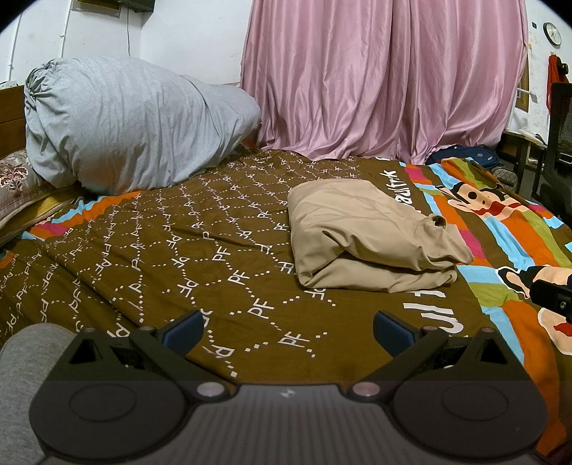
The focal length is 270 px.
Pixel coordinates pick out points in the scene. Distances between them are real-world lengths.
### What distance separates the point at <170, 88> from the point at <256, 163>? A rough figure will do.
They're about 17 in apart.

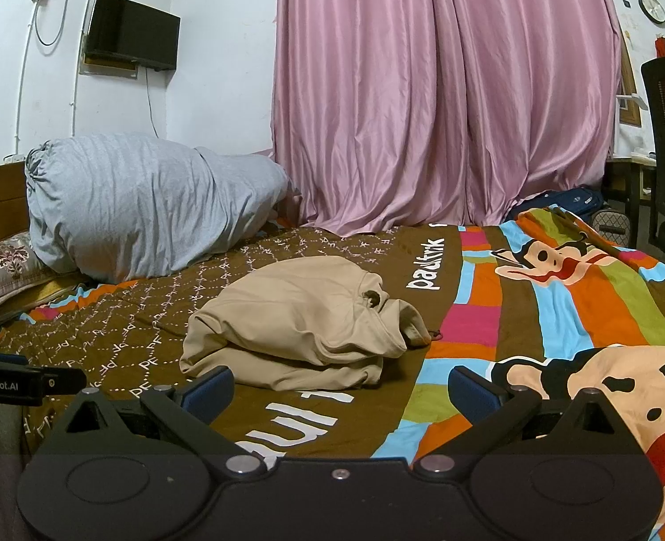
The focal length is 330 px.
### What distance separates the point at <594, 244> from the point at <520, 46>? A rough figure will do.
They're about 41 in apart.

